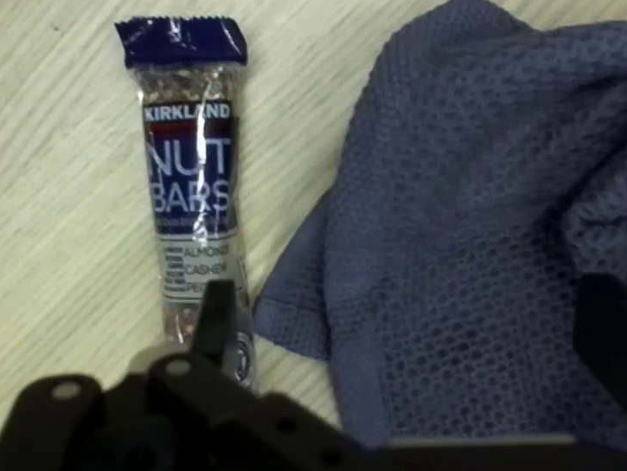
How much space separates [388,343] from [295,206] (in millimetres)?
62

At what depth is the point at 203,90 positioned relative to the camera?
0.697 feet

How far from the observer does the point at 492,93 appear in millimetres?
193

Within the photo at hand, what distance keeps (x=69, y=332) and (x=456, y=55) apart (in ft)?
0.564

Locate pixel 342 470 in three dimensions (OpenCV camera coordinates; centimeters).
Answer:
(0.4, 3.0, 8.1)

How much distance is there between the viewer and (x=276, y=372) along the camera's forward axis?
0.248m

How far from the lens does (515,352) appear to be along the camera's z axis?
0.242m

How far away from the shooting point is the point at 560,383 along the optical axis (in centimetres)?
24.4

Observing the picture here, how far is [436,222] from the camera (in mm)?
220

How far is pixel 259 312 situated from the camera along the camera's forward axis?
23.9 cm

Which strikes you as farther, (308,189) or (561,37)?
(308,189)

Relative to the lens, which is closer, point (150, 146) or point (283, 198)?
point (150, 146)

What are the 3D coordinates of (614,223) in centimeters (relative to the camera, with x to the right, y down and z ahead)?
(9.5, -0.4, 20.3)

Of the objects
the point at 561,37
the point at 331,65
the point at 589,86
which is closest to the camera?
the point at 561,37

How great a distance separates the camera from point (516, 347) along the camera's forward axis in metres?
0.242

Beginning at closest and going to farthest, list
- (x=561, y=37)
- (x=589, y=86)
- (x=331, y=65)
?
(x=561, y=37) → (x=589, y=86) → (x=331, y=65)

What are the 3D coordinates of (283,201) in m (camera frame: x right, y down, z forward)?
(-0.012, -0.013, 0.240)

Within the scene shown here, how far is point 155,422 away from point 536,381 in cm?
18.1

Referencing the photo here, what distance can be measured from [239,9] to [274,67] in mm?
25

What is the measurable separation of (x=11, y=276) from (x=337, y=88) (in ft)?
0.468

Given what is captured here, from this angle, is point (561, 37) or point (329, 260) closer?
point (561, 37)

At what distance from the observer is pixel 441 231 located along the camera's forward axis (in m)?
0.226

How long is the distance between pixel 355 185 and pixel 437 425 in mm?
104
